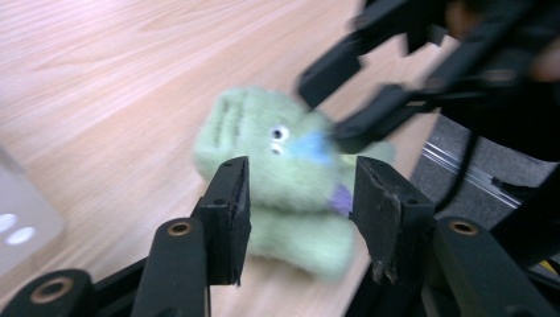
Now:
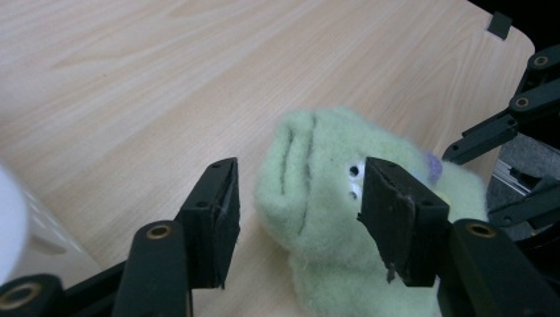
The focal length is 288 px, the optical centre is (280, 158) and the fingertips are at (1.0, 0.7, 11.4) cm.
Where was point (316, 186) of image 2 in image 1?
[242, 141]
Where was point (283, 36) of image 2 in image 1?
[239, 44]
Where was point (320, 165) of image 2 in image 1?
[247, 126]
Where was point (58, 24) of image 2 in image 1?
[42, 37]
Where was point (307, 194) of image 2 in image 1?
[233, 146]
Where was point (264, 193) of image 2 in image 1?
[199, 146]
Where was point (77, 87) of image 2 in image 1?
[55, 85]
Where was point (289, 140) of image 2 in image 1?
[225, 110]
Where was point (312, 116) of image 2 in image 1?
[244, 91]
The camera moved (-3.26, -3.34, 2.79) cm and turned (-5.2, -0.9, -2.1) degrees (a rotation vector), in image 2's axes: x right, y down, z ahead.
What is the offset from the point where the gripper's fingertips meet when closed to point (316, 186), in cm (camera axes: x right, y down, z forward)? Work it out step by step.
Match in image 1: (242, 141)
Lens distortion: small
Without the rotation = (242, 141) rotated by (5.2, 0.9, 2.1) degrees = (247, 113)
Parallax in y = 113 - 186 = -73 px
Pixels from centre = 113 - 158 = -45 px
Depth = (focal length × move down - pixels from centre × move ahead) / parallax = (288 × (-3.34) - (-45) × 2.79) / (-73) = (-961.92 - (-125.55)) / (-73) = -836.37 / (-73) = 11.5 cm
Right of the camera = (x - centre x) × depth / focal length = (316 - 280) × 11.5 / 288 = 1.4 cm
Down from the camera = (y - centre y) × depth / focal length = (186 - 158) × 11.5 / 288 = 1.1 cm
Offset = (right, down, depth) - fingertips = (1.4, 1.1, 11.5) - (1.0, 0.7, 11.4) = (0.4, 0.4, 0.1) cm
Between the fingers? yes
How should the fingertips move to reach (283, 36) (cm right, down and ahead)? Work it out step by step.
Match in image 1: (239, 44)
Lens distortion: small
Without the rotation = (239, 44) rotated by (5.2, 0.9, 2.1) degrees = (247, 11)
Parallax in x = 247 - 283 = -36 px
Pixels from centre = 247 - 280 = -33 px
Depth = (focal length × move right - pixels from centre × move ahead) / parallax = (288 × (-3.26) - (-33) × 2.79) / (-36) = (-938.88 - (-92.07)) / (-36) = -846.81 / (-36) = 23.5 cm
Right of the camera ≈ 0.3 cm
Down from the camera ≈ -10.1 cm
Offset = (right, down, depth) - fingertips = (0.3, -10.1, 23.5) - (1.0, 0.7, 11.4) = (-0.7, -10.8, 12.1) cm
Between the fingers? no
